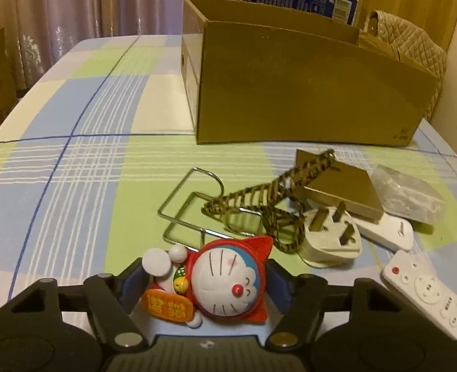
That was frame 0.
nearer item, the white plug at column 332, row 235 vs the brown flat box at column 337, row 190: The white plug
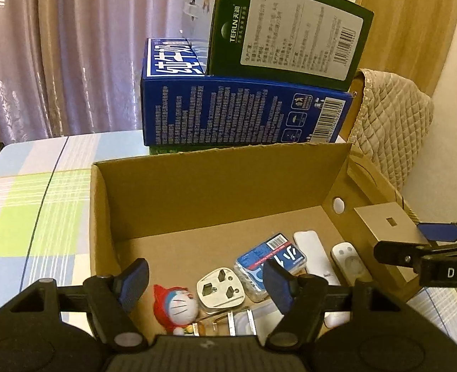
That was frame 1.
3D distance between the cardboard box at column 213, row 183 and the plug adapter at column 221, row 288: 4.6 inches
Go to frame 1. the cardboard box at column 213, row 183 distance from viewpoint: 12.0 inches
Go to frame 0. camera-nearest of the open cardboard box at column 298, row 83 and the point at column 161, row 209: The point at column 161, row 209
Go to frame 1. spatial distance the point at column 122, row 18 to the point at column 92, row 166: 42.8 inches
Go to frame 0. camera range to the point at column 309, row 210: 8.0 inches
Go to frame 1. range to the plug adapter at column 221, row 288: 10.7 inches
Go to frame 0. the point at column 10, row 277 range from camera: 5.4 inches
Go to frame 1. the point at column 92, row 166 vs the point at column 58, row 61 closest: The point at column 92, row 166
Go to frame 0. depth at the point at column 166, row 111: 12.5 inches
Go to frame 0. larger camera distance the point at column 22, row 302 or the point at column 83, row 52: The point at column 83, row 52
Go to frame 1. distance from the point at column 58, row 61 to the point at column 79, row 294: 49.9 inches
